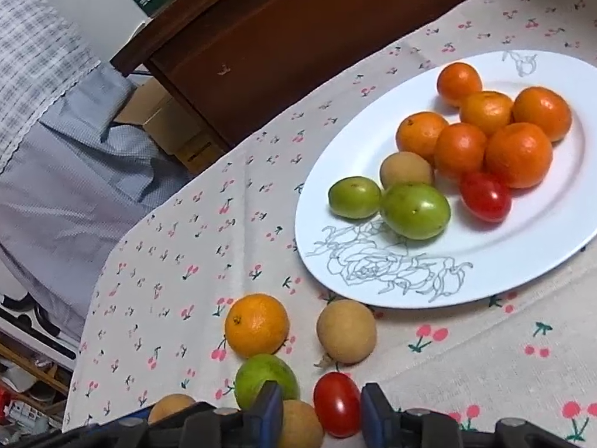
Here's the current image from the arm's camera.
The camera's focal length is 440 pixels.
1. Turn this picture through a full turn: is the green fruit near (417, 212) then on the left or right of it?
[1] left
[2] right
[2]
2. Which of the red cherry tomato near (336, 397) or the tan round fruit near (346, 328) sits with a smaller gap to the image's lower border?
[1] the red cherry tomato
[2] the tan round fruit
[1]
